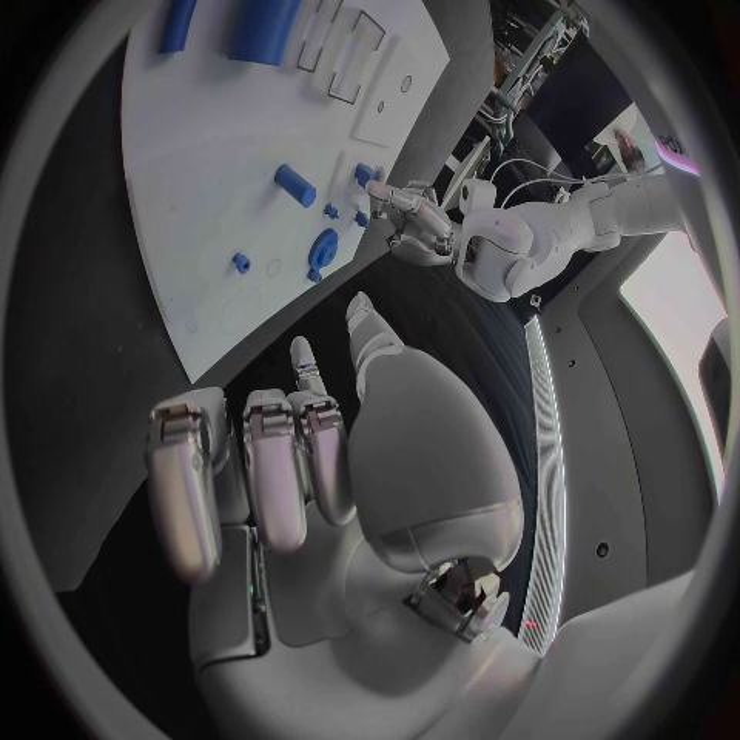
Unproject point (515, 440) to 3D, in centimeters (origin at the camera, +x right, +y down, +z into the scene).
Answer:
(111.8, 41.7, 125.7)

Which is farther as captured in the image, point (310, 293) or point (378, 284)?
point (378, 284)

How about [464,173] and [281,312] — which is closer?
[281,312]

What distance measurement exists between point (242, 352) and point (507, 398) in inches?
69.17

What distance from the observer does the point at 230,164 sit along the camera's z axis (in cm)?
9.9

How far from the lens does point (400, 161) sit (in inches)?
12.79

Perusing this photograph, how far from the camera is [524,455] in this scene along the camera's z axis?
4.118ft

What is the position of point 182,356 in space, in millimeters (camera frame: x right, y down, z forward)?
(-198, -11, 176)

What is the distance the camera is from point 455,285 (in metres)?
1.684

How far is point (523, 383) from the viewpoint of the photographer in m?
1.737

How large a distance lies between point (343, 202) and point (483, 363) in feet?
4.789

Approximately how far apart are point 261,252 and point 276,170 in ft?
0.250

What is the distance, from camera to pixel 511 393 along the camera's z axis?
147.9 centimetres

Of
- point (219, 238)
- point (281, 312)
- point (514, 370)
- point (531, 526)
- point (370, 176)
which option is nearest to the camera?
point (219, 238)

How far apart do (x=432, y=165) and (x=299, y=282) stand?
1.579ft

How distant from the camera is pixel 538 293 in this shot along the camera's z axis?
235.4 centimetres

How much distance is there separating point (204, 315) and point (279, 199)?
11.9 cm

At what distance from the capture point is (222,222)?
0.415ft

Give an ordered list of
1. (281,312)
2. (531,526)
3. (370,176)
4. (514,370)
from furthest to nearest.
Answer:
(514,370), (531,526), (281,312), (370,176)

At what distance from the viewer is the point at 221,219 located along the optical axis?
123 millimetres

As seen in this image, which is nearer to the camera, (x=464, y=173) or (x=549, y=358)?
(x=464, y=173)

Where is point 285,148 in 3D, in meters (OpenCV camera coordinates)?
(-0.065, -0.148, 0.129)

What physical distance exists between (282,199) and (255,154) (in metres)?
0.059
